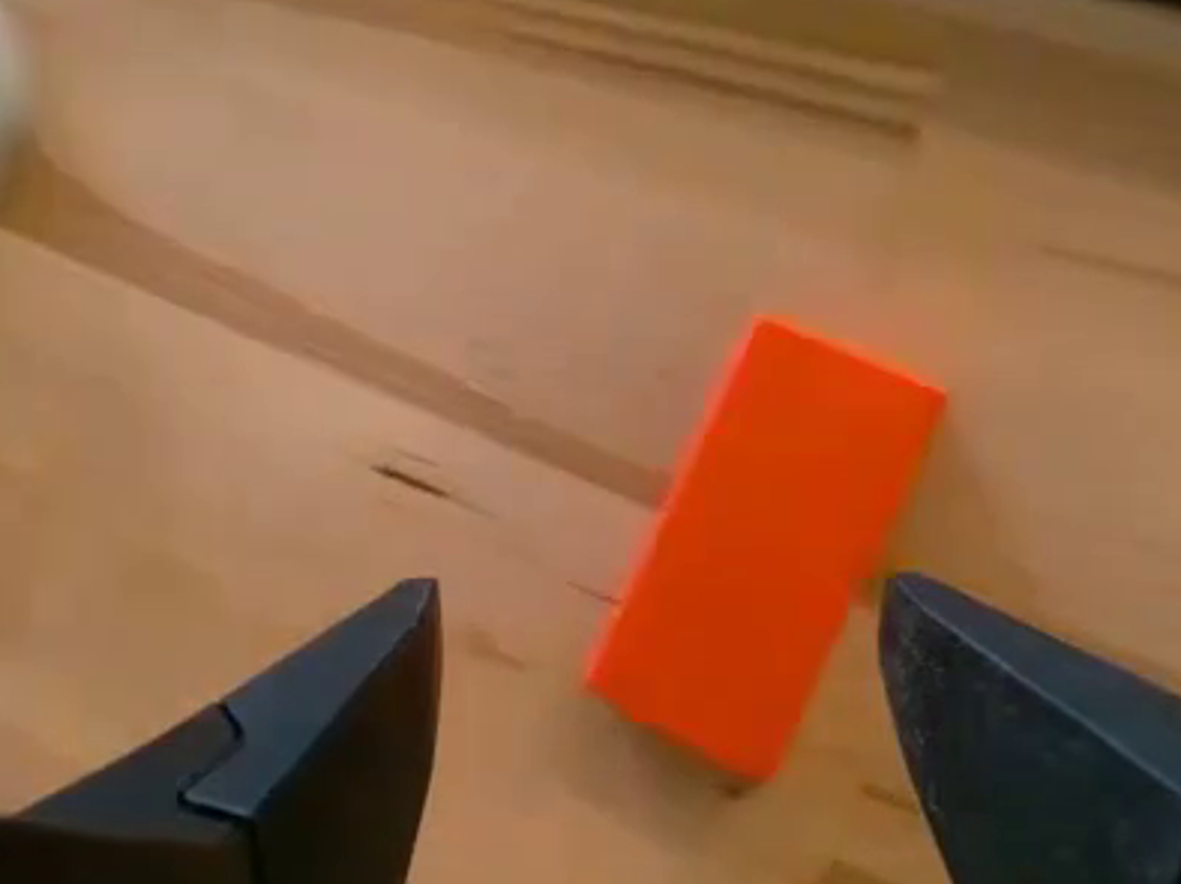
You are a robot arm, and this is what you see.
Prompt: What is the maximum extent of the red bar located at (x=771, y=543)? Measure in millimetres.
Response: Around 62 mm.

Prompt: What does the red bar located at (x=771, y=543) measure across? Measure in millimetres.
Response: Around 30 mm.

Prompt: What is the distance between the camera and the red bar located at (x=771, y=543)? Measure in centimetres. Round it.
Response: Around 14 cm.

